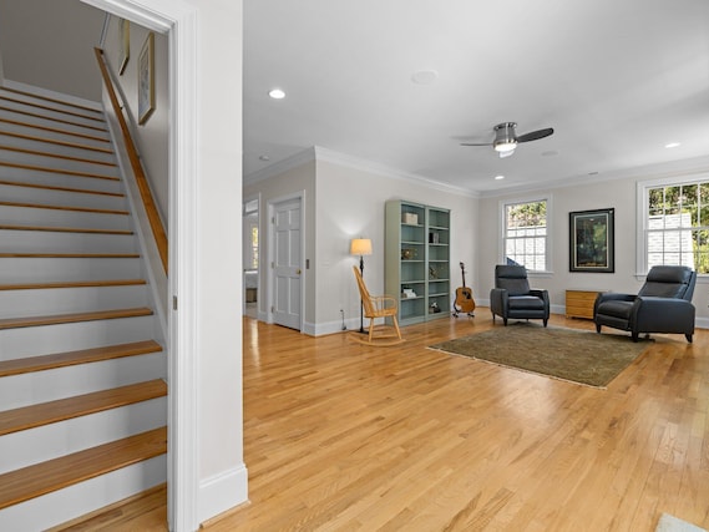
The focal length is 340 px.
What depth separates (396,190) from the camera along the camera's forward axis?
6.06 metres

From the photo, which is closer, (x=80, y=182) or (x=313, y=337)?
(x=80, y=182)

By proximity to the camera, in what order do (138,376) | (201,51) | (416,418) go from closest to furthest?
(201,51) < (138,376) < (416,418)

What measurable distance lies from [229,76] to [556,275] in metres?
7.18

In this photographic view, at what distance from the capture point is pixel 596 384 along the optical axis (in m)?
2.95

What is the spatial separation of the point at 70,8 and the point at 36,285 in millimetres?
3686

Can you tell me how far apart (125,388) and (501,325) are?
5254mm

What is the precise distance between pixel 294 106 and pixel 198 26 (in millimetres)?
2362

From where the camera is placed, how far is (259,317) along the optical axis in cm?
604

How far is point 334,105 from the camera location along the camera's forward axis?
11.7ft

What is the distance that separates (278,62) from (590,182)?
624 centimetres

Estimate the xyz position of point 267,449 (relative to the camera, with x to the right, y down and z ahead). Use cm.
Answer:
(-50, 105, 193)

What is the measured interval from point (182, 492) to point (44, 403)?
2.84 feet

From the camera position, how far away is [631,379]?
311cm

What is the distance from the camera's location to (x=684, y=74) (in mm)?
3001

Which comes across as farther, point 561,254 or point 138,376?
point 561,254

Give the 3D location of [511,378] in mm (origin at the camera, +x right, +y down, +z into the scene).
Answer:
(1425, 1022, 3113)

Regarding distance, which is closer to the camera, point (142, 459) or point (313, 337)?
point (142, 459)

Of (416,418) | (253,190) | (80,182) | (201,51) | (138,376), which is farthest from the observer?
(253,190)

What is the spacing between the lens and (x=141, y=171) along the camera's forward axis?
2.13 meters

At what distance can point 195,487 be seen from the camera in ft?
4.38

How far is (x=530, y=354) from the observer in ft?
12.7

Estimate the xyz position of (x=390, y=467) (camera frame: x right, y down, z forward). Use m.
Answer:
(0.19, 1.05, 1.77)
